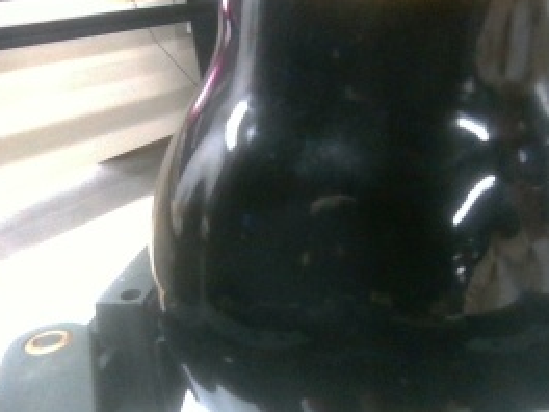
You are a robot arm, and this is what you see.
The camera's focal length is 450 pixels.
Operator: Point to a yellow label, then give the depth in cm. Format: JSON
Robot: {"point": null, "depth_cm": null}
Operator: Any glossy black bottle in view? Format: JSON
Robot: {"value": true}
